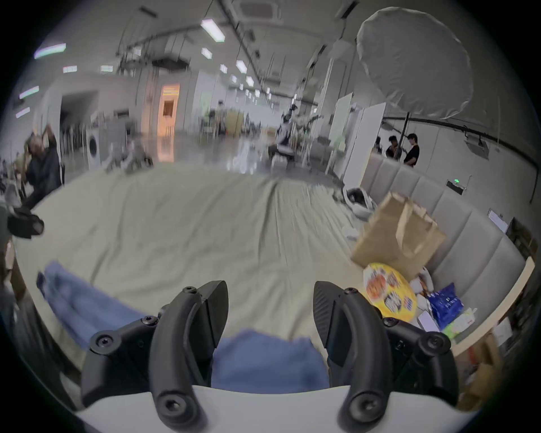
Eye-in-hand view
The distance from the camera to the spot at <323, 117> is 4762 millimeters.
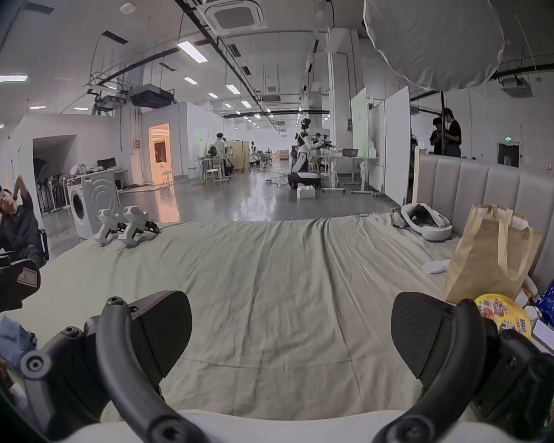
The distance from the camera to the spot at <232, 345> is 341 millimeters.
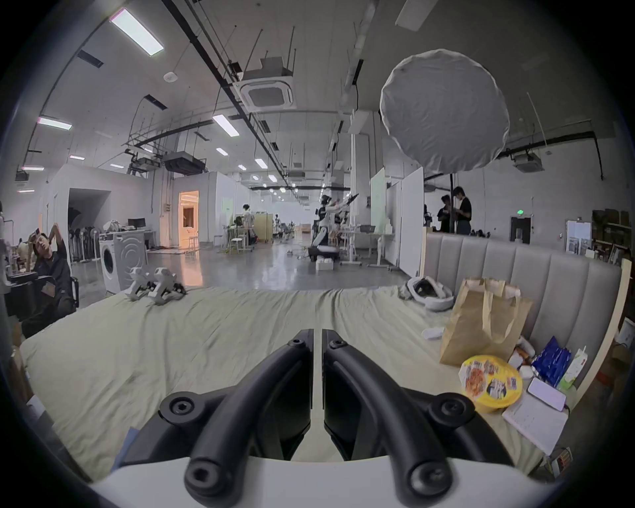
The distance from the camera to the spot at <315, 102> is 4530 millimeters.
